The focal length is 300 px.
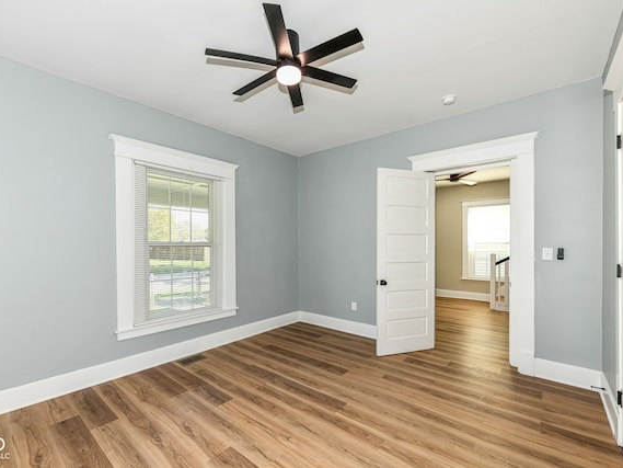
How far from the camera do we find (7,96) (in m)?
2.43

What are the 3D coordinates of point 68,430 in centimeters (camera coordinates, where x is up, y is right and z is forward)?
(-140, -174, 217)

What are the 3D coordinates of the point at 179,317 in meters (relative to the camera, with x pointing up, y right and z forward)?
(-0.96, -1.53, 3.50)

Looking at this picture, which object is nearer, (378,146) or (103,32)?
(103,32)

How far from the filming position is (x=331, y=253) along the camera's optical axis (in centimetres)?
474

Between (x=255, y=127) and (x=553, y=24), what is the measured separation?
9.81 ft

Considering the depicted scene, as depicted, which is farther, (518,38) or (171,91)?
(171,91)

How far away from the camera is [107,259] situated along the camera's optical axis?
117 inches

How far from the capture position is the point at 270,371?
3156 millimetres

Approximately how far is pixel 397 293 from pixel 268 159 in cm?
271

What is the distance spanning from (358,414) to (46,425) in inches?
90.9

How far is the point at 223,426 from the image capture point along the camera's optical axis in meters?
2.21

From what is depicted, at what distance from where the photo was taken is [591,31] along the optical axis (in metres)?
2.14

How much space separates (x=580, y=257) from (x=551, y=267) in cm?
24

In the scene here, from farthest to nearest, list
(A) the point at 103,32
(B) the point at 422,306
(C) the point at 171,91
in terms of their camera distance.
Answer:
(B) the point at 422,306 → (C) the point at 171,91 → (A) the point at 103,32

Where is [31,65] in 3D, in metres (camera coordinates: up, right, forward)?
(1.41, -2.34, 2.52)

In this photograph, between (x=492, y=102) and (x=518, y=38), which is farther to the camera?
(x=492, y=102)

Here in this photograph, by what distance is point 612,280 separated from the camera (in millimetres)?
2253

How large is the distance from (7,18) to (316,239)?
390cm

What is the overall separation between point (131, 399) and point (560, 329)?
3.94 meters

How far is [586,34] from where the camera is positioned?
2.18 m

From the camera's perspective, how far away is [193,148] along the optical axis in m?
3.70

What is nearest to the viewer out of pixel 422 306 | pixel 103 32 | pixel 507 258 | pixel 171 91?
pixel 103 32
